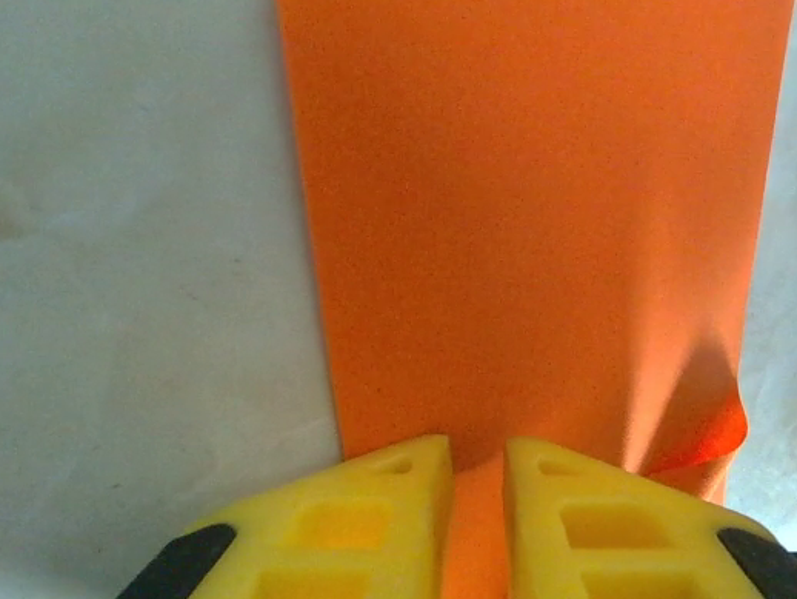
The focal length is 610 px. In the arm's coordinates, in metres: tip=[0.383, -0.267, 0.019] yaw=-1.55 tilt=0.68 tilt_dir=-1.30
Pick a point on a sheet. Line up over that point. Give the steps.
Sheet: at (526, 177)
Spot straight below the gripper: (464, 456)
Error right in the image ≈ 0.010 m
Error up in the image ≈ 0.044 m
Image right, in the arm's axes = (cos(yaw), sin(yaw)) = (cos(-1.55), sin(-1.55)) = (0.021, -1.000)
Image up, in the arm's axes = (-sin(yaw), cos(yaw)) = (1.000, 0.021)
Move = error right × image right + error up × image up = 0.010 × (0.021, -1.000) + 0.044 × (1.000, 0.021) = (0.044, -0.009) m
Target = tip + move = (0.383, -0.267) + (0.044, -0.009) = (0.427, -0.276) m
Length of the move = √(0.044² + (-0.009)²) = 0.045 m
Lined up before moving (within 0.02 m)? 0.045 ≥ 0.02, so no
